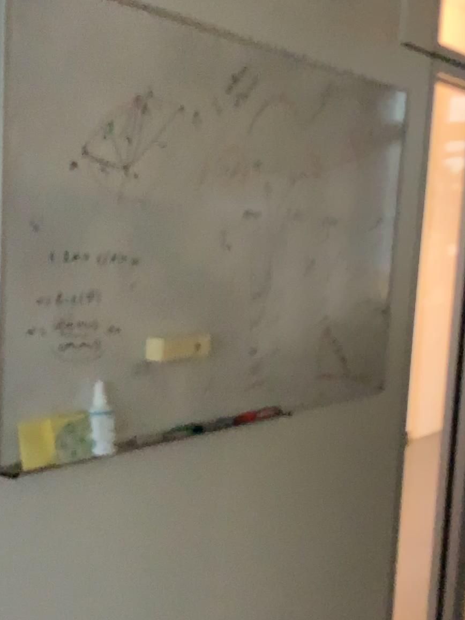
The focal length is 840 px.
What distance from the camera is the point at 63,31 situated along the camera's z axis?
1.28m

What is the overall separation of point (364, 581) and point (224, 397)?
913 millimetres

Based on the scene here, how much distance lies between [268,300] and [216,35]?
1.76 ft

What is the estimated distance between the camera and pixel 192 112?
1.52 metres

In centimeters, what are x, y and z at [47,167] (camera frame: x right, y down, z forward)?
(-28, -22, 128)

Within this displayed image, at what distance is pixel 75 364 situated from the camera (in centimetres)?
137

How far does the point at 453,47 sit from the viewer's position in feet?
8.65

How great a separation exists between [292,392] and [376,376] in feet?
1.28

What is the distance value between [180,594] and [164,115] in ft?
3.04

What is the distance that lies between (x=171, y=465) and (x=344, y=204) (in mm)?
744

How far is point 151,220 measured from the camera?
1.47 meters

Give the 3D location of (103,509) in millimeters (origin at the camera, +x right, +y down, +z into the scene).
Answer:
(-229, 354, 1477)

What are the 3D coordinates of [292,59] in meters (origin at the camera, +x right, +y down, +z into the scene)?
(0.12, -0.52, 1.76)

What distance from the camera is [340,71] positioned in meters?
1.91

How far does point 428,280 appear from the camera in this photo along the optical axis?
3496 millimetres

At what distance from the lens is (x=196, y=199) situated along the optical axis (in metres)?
1.55

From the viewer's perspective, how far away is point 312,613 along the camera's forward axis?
2.08m
